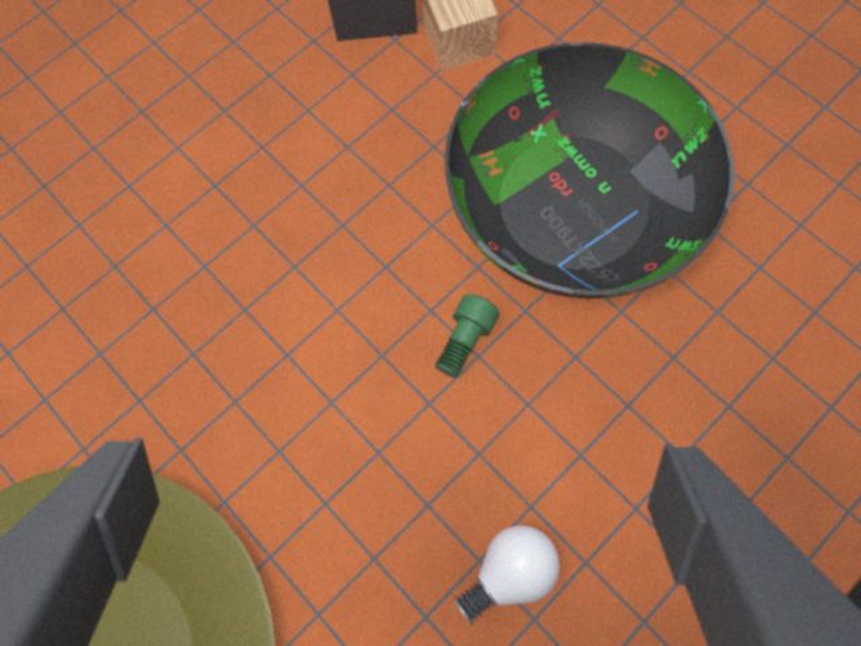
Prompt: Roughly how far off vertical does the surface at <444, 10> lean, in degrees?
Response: 90 degrees

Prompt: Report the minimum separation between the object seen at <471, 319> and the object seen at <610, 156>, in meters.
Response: 0.02 metres

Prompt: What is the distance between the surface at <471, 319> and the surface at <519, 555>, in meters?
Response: 0.13 metres

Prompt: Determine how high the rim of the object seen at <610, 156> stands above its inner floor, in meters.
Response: 0.05 metres

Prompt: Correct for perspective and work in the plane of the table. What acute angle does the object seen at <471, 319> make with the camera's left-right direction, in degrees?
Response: 62 degrees

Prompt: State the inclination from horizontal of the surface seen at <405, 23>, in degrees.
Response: 90 degrees

